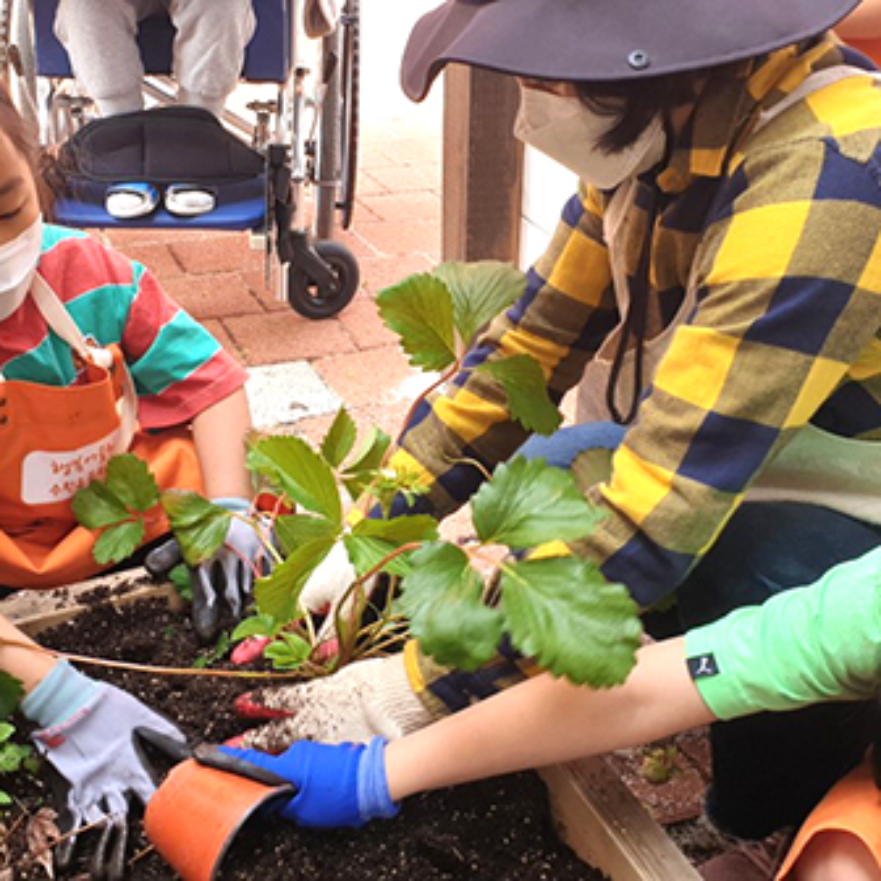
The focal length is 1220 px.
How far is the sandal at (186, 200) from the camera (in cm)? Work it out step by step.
Endpoints: (162, 200), (216, 200)
Actual size ≈ 11.3 cm
Apparent size = 216 - 162 = 54 px
Distance from the camera = focal length × actual size / apparent size = 1220 × 11.3 / 54 = 255.3 cm
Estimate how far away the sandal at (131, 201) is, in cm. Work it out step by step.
Endpoints: (103, 202), (159, 200)
Actual size ≈ 11.4 cm
Apparent size = √((159 - 103)² + (202 - 200)²) = 56 px
Distance from the camera = focal length × actual size / apparent size = 1220 × 11.4 / 56 = 248.4 cm
